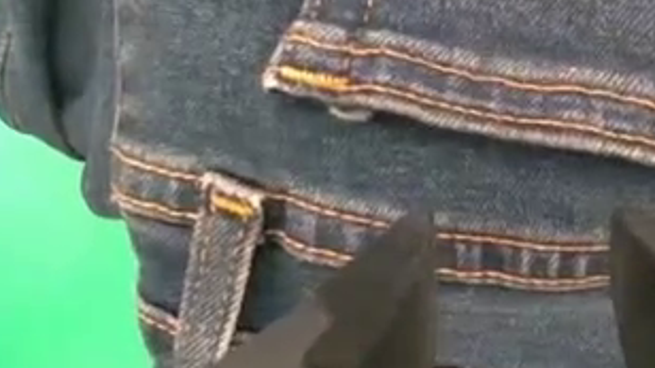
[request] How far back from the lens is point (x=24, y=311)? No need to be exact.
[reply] I'd say 12 inches.
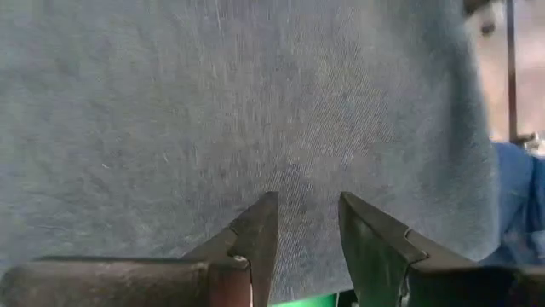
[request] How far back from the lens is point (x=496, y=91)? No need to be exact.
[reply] I'd say 84 inches.
